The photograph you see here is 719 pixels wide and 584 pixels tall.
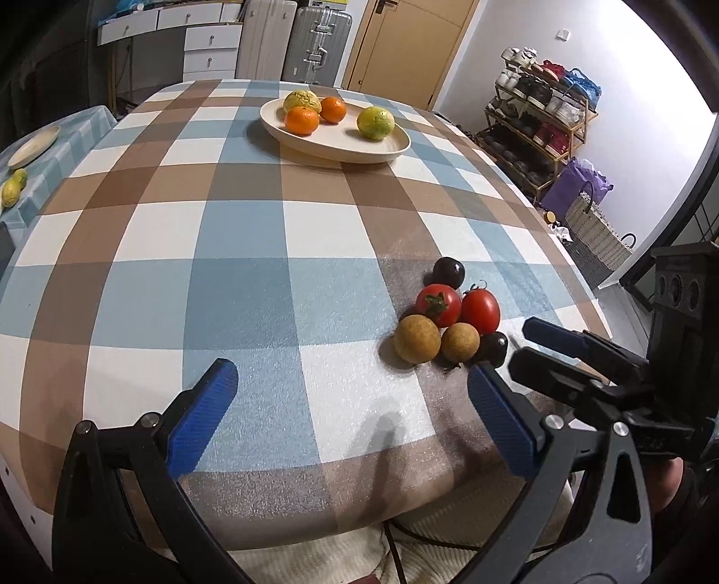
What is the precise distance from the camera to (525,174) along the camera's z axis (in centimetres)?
134.9

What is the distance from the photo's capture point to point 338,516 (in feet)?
0.317

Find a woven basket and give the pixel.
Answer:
(592,240)

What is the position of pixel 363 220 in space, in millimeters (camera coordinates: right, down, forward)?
(9, -52, 234)

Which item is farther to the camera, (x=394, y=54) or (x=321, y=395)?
(x=394, y=54)

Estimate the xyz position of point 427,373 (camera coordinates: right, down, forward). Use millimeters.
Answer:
(46, 57, 160)

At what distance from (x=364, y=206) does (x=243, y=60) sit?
171.7 cm

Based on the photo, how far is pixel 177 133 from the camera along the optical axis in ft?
0.851

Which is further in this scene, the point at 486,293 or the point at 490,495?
the point at 486,293

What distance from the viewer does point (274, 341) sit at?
5.81 inches

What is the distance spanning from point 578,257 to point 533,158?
87.1 centimetres

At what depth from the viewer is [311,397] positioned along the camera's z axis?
0.439 ft

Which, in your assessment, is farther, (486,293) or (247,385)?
(486,293)

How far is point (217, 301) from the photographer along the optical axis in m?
0.151

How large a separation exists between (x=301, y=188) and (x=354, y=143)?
13.9cm

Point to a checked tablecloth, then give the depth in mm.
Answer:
(279, 251), 188 mm

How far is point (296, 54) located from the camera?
4.094 ft

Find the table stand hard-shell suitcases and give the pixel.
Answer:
(317, 43)

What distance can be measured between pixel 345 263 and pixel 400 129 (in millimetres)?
267

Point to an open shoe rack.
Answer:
(537, 123)

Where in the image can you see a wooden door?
(404, 40)

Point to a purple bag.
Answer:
[577, 184]

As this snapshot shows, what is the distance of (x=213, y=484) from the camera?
91 millimetres
